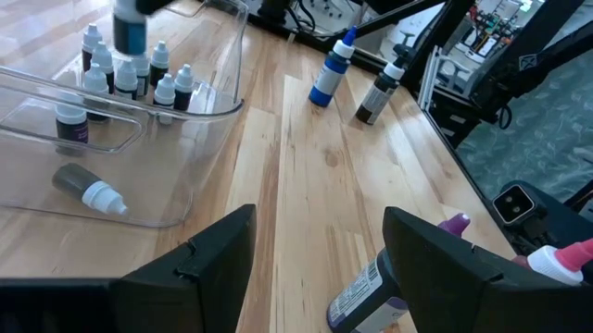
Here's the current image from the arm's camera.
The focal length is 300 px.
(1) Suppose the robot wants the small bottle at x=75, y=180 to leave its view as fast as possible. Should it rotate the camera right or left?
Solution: right
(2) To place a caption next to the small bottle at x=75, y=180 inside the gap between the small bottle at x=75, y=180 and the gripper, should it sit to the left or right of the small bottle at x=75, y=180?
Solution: right
